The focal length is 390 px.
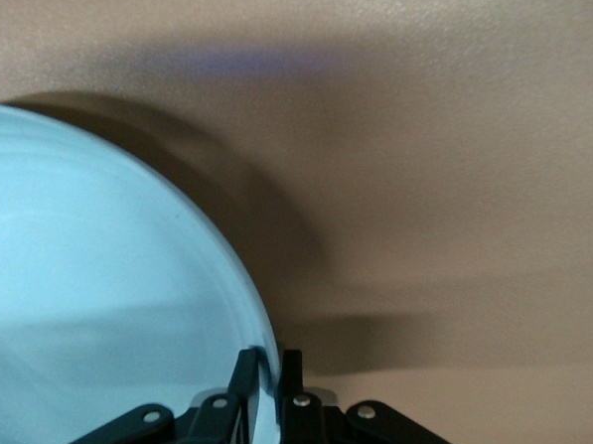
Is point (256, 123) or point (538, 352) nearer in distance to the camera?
point (256, 123)

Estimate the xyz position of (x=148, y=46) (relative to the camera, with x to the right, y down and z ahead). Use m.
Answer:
(-0.046, -0.055, 0.120)

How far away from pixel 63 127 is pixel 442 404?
0.600 feet

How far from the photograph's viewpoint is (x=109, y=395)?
17.8 cm

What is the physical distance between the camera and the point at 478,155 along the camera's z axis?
0.123 metres

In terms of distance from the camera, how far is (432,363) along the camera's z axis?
15.8 centimetres

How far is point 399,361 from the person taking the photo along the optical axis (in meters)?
0.160

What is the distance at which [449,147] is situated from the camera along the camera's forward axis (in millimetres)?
123

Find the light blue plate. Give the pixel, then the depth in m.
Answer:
(96, 318), 0.163 m

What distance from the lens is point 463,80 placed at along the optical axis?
0.377 feet

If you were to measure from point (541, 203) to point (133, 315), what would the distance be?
161 millimetres

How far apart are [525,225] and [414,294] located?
1.78 inches

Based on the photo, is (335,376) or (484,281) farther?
(335,376)

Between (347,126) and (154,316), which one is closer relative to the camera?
(347,126)

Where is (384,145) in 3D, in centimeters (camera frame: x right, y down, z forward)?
(2.9, -2.5, 12.5)

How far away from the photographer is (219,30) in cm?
11.7

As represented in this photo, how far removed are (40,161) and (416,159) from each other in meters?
0.132

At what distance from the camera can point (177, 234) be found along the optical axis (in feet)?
0.468
